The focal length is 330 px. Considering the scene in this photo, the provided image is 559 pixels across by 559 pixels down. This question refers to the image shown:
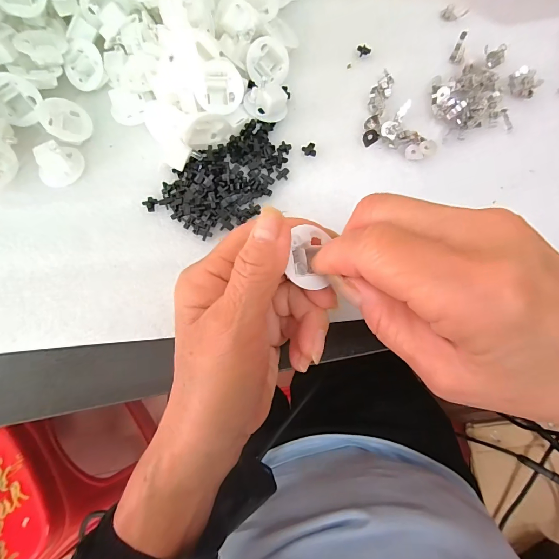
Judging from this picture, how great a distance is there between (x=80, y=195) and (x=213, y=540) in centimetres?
23.9

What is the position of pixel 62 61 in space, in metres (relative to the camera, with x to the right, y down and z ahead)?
(-0.157, -0.158, 0.237)

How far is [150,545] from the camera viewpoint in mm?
151

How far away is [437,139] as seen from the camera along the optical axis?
0.241 metres

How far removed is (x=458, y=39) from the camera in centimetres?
25.7

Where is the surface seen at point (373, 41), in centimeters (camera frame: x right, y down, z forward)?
(7.5, -19.0, 26.1)

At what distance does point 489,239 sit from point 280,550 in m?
0.253

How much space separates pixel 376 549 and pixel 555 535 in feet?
1.207

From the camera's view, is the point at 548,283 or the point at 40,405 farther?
the point at 40,405

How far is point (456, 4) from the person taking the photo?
0.263m

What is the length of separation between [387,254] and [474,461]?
470 millimetres

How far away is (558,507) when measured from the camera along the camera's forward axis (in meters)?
0.426

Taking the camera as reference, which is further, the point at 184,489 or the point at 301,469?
the point at 301,469

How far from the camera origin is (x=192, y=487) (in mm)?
154

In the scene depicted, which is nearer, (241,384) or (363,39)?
(241,384)

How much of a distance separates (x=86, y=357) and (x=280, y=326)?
0.435 ft

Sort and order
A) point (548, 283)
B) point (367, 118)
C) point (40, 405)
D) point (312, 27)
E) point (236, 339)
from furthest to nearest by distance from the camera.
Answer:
point (312, 27) > point (367, 118) > point (40, 405) > point (236, 339) > point (548, 283)

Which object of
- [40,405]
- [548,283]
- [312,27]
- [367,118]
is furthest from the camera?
[312,27]

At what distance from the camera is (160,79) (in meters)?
0.226

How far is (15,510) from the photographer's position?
49.2 centimetres

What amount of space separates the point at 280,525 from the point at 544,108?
0.373 metres

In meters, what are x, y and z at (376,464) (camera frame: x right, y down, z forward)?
(0.087, 0.165, 0.291)

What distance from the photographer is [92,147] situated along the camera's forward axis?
247 millimetres
